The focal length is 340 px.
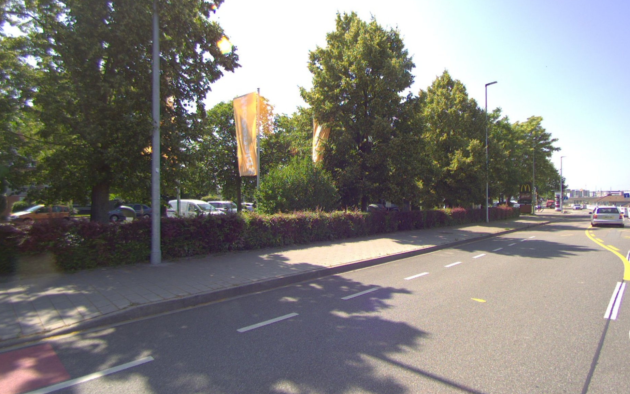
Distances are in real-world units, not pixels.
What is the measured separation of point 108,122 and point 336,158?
34.9 feet

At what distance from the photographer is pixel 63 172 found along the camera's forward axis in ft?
30.0

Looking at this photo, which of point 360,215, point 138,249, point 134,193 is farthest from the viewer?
point 360,215

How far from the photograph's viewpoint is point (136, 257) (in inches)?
297

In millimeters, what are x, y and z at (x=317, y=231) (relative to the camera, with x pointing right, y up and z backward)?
(87, -1168, -11835)

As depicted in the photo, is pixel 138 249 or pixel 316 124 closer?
pixel 138 249

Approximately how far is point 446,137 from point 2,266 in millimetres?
25753

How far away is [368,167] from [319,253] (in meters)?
8.18

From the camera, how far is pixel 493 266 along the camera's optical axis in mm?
7971

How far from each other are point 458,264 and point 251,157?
9.73 m

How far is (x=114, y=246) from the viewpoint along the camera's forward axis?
718 cm

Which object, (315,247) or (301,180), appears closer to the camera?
(315,247)

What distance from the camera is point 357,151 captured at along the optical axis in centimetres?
1842

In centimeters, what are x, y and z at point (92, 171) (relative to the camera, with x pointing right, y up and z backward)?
(-539, 58, -823)

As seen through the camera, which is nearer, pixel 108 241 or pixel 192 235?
pixel 108 241

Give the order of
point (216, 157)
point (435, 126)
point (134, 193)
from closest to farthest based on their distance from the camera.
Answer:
point (134, 193) < point (216, 157) < point (435, 126)

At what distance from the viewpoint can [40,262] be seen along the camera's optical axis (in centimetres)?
637

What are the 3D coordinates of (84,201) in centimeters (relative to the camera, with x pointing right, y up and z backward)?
(-654, -14, -967)

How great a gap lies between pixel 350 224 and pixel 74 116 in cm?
913

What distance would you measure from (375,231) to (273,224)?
220 inches

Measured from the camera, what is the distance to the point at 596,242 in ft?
40.4

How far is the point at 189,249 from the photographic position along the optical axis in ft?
27.4

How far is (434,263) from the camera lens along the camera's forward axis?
8519mm
